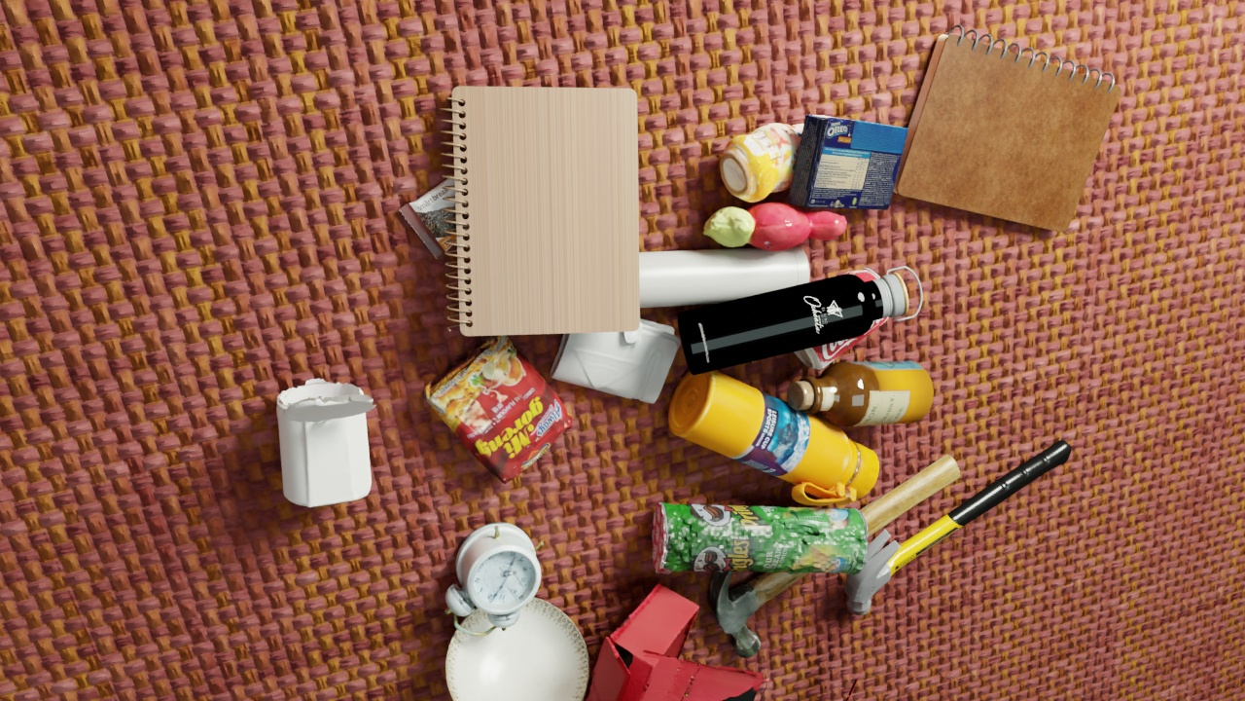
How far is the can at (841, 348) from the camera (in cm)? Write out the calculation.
Edge pixels: (875, 271), (812, 369)
Real size ~ 11.8 cm
Apparent size = sqrt((875 - 812)**2 + (369 - 271)**2) = 117 px
Focal length ~ 890 px
Depth = focal length * real size / apparent size = 890 * 11.8 / 117 = 89.8 cm
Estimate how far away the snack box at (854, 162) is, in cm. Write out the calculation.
Edge pixels: (795, 161), (900, 161)
Real size ~ 9.9 cm
Apparent size = 900 - 795 = 105 px
Depth = focal length * real size / apparent size = 890 * 9.9 / 105 = 83.9 cm
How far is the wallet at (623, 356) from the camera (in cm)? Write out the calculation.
Edge pixels: (561, 340), (670, 369)
Real size ~ 11.0 cm
Apparent size = sqrt((670 - 561)**2 + (369 - 340)**2) = 113 px
Depth = focal length * real size / apparent size = 890 * 11.0 / 113 = 86.6 cm
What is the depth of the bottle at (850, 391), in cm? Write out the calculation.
Edge pixels: (787, 396), (933, 393)
Real size ~ 15.2 cm
Apparent size = sqrt((933 - 787)**2 + (396 - 393)**2) = 146 px
Depth = focal length * real size / apparent size = 890 * 15.2 / 146 = 92.7 cm
